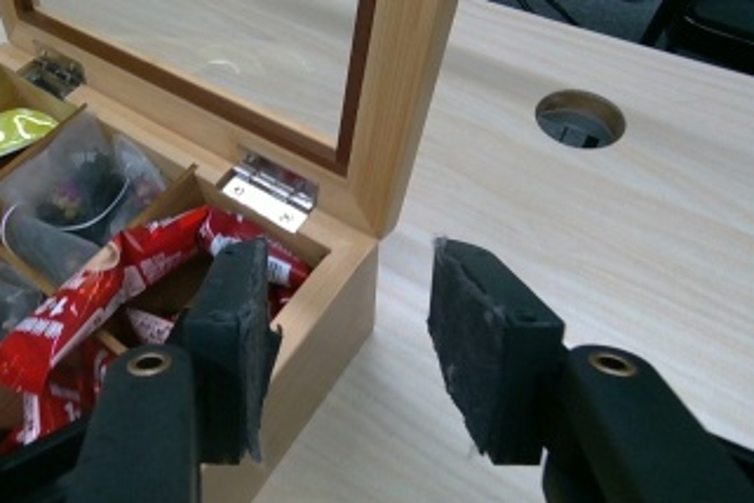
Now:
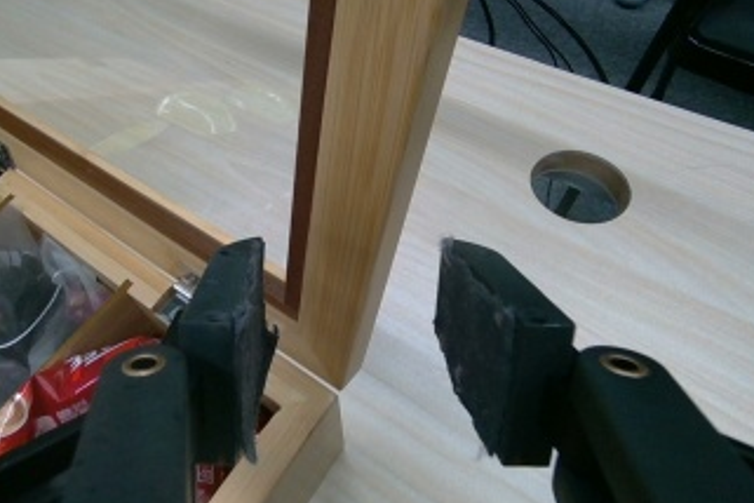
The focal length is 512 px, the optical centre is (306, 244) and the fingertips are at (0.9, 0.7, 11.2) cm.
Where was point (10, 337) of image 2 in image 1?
[89, 218]
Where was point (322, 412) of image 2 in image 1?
[366, 255]
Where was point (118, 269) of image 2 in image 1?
[185, 156]
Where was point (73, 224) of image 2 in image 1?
[143, 124]
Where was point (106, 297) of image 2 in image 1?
[171, 185]
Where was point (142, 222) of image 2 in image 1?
[206, 111]
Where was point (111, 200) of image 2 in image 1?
[178, 97]
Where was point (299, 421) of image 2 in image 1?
[346, 260]
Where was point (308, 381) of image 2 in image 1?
[353, 234]
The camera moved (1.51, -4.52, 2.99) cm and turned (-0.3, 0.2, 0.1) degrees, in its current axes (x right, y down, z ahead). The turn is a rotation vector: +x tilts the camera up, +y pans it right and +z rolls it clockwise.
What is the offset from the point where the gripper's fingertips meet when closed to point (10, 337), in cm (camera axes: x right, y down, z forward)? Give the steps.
In image 1: (89, 218)
Lens distortion: small
With the camera's turn undone = (89, 218) rotated by (0.3, -0.2, -0.1) degrees = (87, 216)
Shift in y = 216 - 337 = -121 px
Pixels from centre = 216 - 244 = -28 px
Depth = (focal length × move down - pixels from centre × move ahead) / shift = (512 × (-4.52) - (-28) × 2.99) / (-121) = (-2314.24 - (-83.72)) / (-121) = -2230.52 / (-121) = 18.4 cm
Right of the camera = (x - centre x) × depth / focal length = (10 - 306) × 18.4 / 512 = -10.6 cm
Down from the camera = (y - centre y) × depth / focal length = (337 - 244) × 18.4 / 512 = 3.3 cm
From the fingertips = (right, down, depth) - fingertips = (-10.6, 3.3, 18.4) - (0.9, 0.7, 11.2) = (-11.5, 2.6, 7.2) cm
Is that point where the fingertips would close? no
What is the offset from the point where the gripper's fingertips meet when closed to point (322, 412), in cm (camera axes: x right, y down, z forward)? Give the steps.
In image 1: (366, 255)
Lens distortion: small
With the camera's turn undone = (366, 255) rotated by (0.3, -0.2, -0.1) degrees = (364, 252)
Shift in y = 252 - 412 = -160 px
Pixels from centre = 252 - 244 = 8 px
Depth = (focal length × move down - pixels from centre × move ahead) / shift = (512 × (-4.52) - 8 × 2.99) / (-160) = (-2314.24 - 23.92) / (-160) = -2338.16 / (-160) = 14.6 cm
Right of the camera = (x - centre x) × depth / focal length = (322 - 306) × 14.6 / 512 = 0.5 cm
Down from the camera = (y - centre y) × depth / focal length = (412 - 244) × 14.6 / 512 = 4.8 cm
From the fingertips = (right, down, depth) - fingertips = (0.5, 4.8, 14.6) - (0.9, 0.7, 11.2) = (-0.4, 4.1, 3.4) cm
Is that point where the fingertips would close? no
